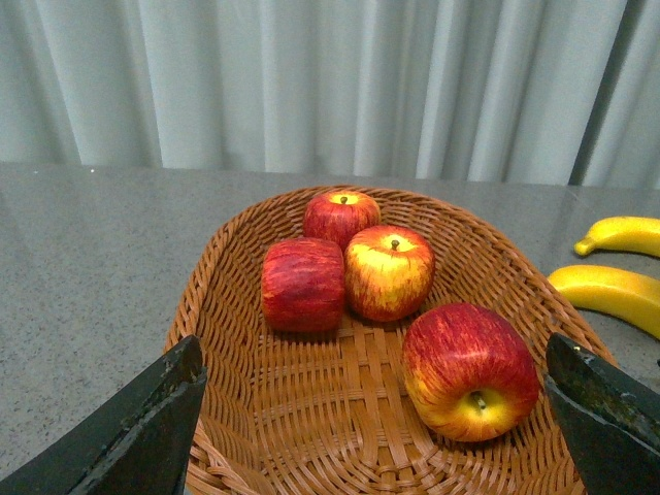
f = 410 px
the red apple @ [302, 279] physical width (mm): 54
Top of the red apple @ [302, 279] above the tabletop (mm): 82
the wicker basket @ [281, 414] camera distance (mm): 245
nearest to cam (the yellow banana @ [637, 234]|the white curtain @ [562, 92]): yellow banana
